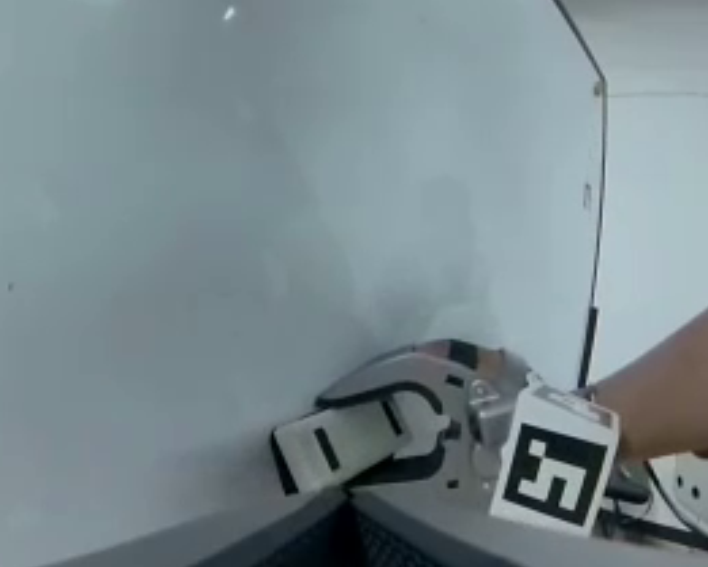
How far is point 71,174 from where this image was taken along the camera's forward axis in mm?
178

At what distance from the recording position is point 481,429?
25.0 centimetres

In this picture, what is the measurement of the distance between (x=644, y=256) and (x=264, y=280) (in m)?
2.08

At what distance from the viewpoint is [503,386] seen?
26.1 centimetres

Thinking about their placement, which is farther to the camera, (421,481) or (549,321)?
(549,321)

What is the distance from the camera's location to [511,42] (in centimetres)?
50.8

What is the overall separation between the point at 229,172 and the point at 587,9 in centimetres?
267.3

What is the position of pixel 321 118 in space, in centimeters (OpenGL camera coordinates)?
(-2.3, 12.2, -28.8)

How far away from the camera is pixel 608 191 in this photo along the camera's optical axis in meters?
1.88

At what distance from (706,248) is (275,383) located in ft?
6.99

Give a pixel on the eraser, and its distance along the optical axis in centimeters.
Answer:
(356, 432), 29.8 centimeters

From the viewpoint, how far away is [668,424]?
263mm

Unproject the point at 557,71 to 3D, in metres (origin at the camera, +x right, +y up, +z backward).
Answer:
(0.368, 0.380, -0.655)

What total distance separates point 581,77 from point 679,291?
1422mm

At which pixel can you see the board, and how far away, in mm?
(142, 199), 206 mm

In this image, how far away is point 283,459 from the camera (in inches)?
10.78

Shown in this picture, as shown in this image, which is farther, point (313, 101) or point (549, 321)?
point (549, 321)

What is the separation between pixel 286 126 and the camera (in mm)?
267

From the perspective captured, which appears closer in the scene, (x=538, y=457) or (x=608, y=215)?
(x=538, y=457)
